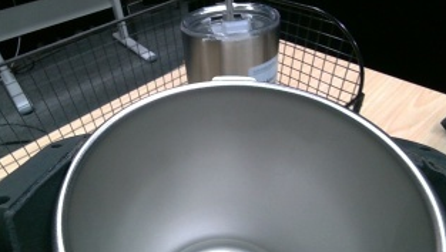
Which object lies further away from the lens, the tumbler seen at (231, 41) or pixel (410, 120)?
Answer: pixel (410, 120)
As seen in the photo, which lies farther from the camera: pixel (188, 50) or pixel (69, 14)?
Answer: pixel (69, 14)
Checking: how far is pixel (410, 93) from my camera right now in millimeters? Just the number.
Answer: 479
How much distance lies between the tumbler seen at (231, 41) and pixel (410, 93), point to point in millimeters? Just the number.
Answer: 366
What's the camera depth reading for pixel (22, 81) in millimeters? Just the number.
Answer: 1694
